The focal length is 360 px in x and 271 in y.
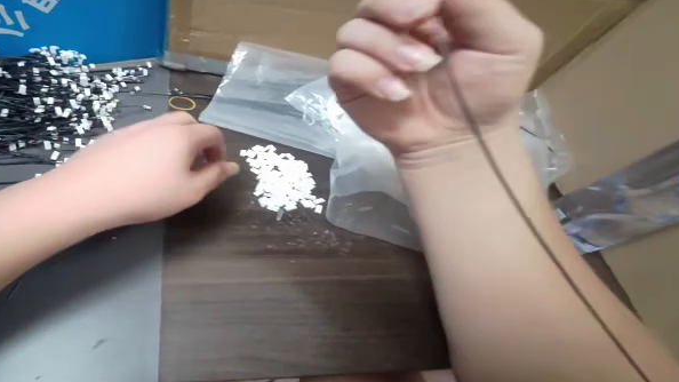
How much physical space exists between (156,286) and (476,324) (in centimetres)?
19.9

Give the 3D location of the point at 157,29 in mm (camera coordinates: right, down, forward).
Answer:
(-214, -262, 386)

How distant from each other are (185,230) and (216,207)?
38 millimetres

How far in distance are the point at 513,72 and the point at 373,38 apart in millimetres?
68

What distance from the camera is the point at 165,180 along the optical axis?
19.2cm

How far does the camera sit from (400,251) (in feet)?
1.112

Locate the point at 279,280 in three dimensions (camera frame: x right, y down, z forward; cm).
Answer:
(-4.5, 8.6, 27.4)

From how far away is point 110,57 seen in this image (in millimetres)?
402

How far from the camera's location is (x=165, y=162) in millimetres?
193

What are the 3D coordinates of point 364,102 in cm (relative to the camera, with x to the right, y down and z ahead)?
(1.2, -6.9, 22.7)

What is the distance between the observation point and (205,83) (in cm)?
43.7

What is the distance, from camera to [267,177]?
1.133ft

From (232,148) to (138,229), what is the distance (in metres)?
0.150

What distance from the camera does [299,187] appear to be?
0.351 metres

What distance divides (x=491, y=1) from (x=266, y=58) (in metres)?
0.295

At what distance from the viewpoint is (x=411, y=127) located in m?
0.229

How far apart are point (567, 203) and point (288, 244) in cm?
24.5

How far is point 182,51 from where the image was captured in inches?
15.79
